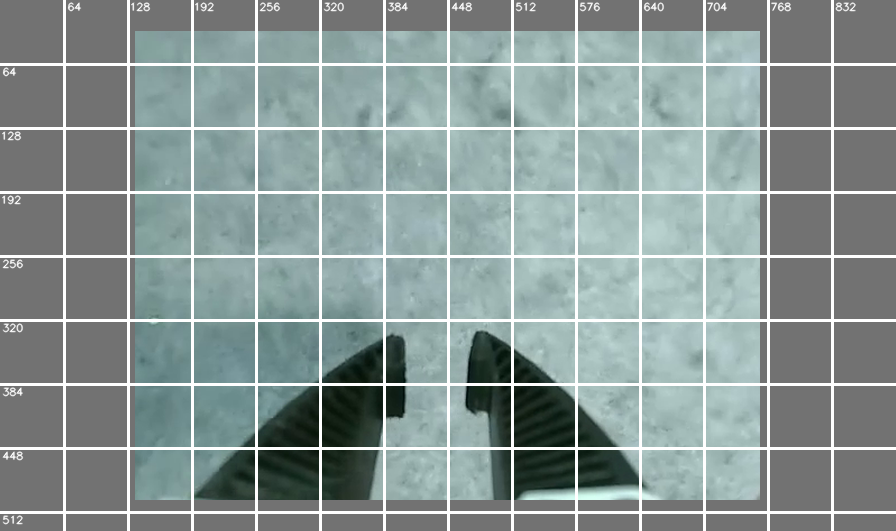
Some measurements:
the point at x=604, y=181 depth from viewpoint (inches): 6.4
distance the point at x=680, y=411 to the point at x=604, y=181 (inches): 3.3
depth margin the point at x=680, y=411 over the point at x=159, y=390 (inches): 1.0
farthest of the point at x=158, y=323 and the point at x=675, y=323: point at x=675, y=323
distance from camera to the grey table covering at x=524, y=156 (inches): 6.2
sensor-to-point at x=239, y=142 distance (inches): 5.7
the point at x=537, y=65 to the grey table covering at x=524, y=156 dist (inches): 1.1
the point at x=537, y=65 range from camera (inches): 6.0
